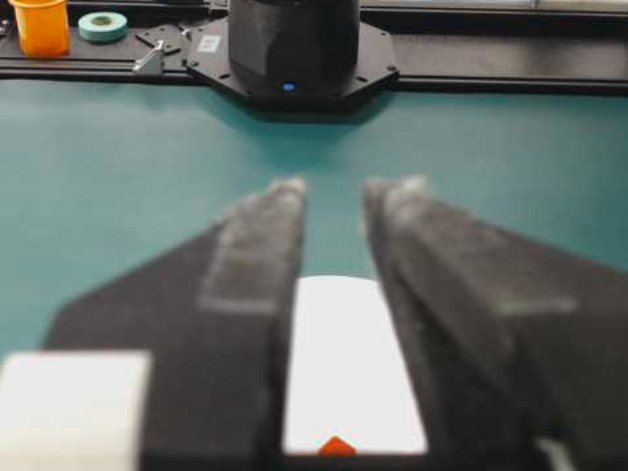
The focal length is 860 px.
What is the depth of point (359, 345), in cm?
49.2
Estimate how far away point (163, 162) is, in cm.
69.1
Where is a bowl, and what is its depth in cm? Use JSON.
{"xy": [352, 364], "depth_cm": 49.3}
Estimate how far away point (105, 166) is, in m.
0.685
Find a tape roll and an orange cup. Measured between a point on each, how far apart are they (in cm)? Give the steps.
Tape roll: at (101, 27), depth ≈ 83.6 cm
Orange cup: at (40, 19), depth ≈ 78.4 cm
Offset across the image ≈ 4.5 cm
Depth offset = 83.6 − 78.4 = 5.2 cm
Total distance = √(offset across the image² + depth offset²) = √(4.5² + 5.2²) = 6.9 cm
